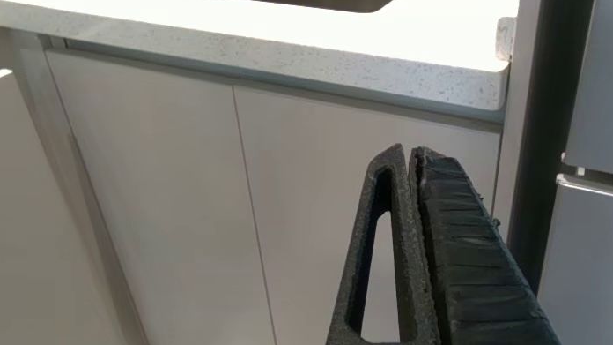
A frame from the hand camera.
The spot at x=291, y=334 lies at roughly 883 millimeters from the camera.
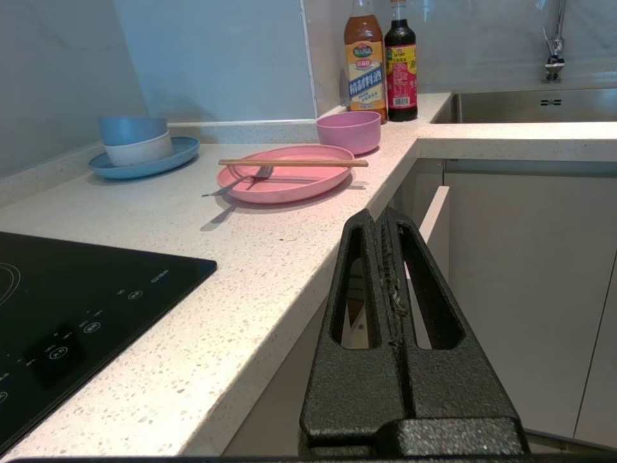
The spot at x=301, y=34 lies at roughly 746 millimeters from the camera.
